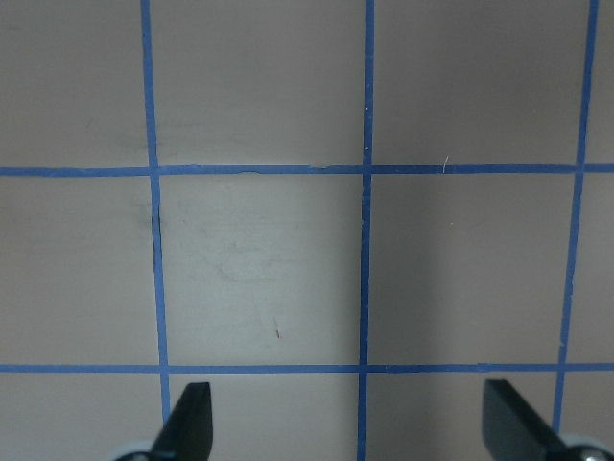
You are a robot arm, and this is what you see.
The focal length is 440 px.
Q1. Let me know the depth of the spot at x=342, y=150.
A. 17 cm
B. 50 cm
C. 10 cm
D. 29 cm
A1. B

Q2. the depth at the spot at x=575, y=203?
A. 101 cm
B. 72 cm
C. 51 cm
D. 36 cm
A2. C

Q3. Report the depth value at the spot at x=271, y=377.
A. 54 cm
B. 25 cm
C. 116 cm
D. 11 cm
A3. A

Q4. In this picture, how far from the camera is the spot at x=463, y=216?
A. 51 cm
B. 23 cm
A4. A

Q5. What is the depth value of the spot at x=126, y=176?
A. 26 cm
B. 50 cm
C. 14 cm
D. 7 cm
A5. B

Q6. From the camera, how far is the spot at x=48, y=78?
A. 48 cm
B. 75 cm
C. 31 cm
D. 20 cm
A6. A

Q7. What's the distance to the spot at x=104, y=109 from the camera position?
A. 24 cm
B. 207 cm
C. 101 cm
D. 49 cm
A7. D

